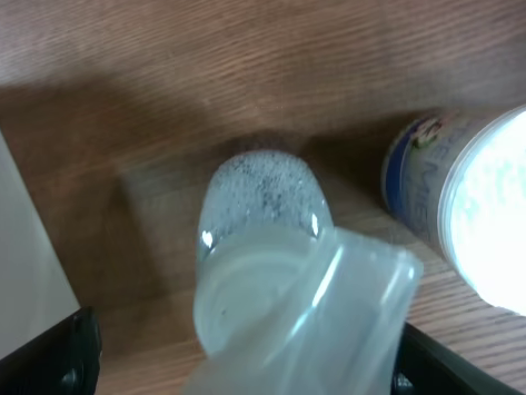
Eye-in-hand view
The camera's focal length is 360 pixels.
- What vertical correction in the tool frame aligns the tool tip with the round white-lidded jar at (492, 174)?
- 2.5 cm up relative to the gripper axis.
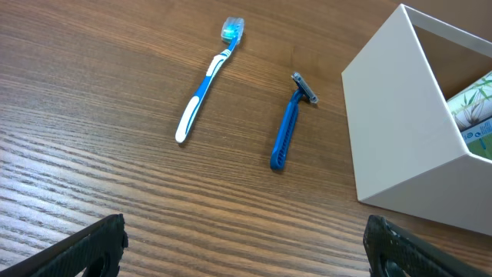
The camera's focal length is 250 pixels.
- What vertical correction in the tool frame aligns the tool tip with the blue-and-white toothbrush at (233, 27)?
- 6.1 cm up relative to the gripper axis.
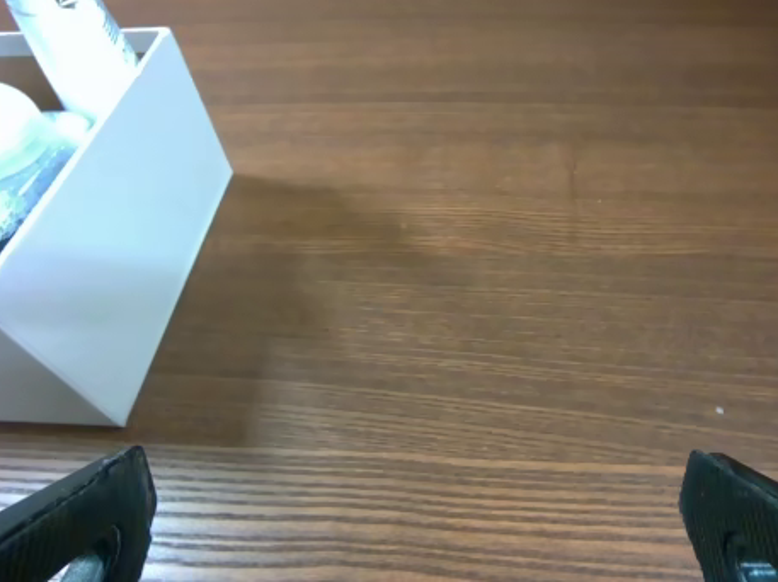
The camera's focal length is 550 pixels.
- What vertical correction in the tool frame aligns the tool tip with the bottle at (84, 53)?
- 5.9 cm up relative to the gripper axis.
